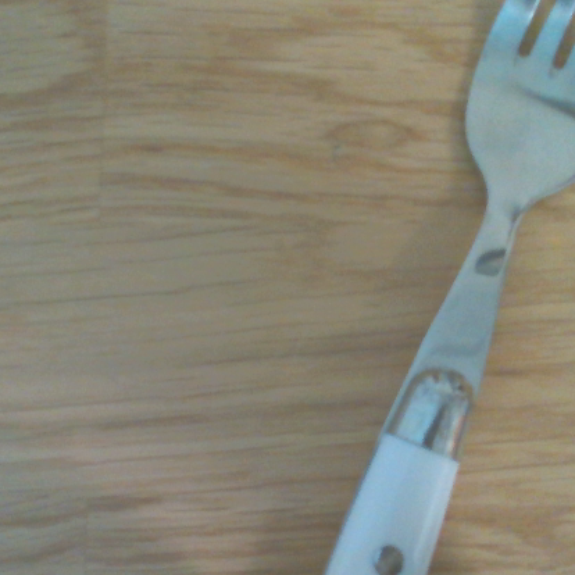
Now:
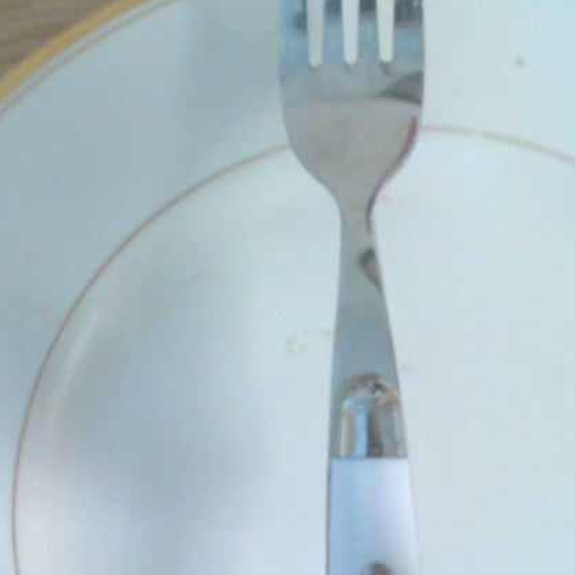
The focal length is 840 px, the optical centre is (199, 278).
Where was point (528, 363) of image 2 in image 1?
out of view
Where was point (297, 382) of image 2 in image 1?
out of view
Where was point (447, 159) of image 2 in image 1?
out of view
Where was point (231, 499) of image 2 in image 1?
out of view
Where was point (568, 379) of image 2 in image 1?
out of view
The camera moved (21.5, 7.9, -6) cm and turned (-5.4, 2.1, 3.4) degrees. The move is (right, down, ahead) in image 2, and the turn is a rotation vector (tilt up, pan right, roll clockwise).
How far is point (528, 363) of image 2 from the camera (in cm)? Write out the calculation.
Match in image 1: out of view, so can't triangulate
Depth ≈ 19.7 cm
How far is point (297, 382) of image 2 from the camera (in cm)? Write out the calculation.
Match in image 1: out of view, so can't triangulate
Depth ≈ 19.9 cm
